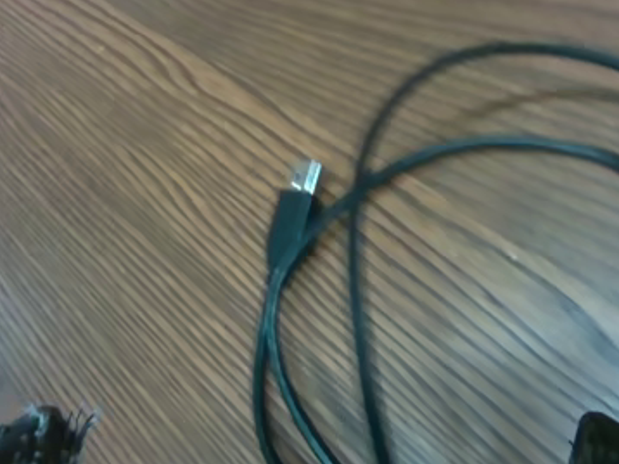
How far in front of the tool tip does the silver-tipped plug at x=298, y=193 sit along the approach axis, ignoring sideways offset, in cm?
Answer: 12
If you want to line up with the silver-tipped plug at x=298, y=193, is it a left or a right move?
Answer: left
